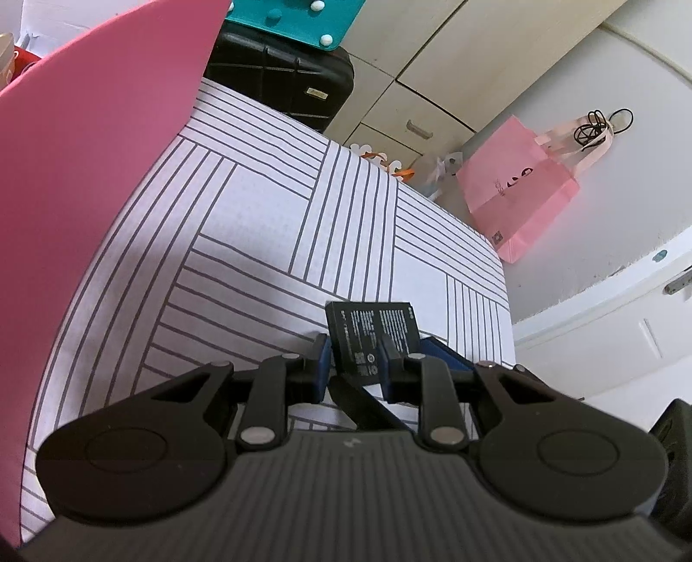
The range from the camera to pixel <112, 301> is 0.117 metres.
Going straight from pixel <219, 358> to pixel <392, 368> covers 0.080 metres.
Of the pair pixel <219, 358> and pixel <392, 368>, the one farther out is pixel <219, 358>.
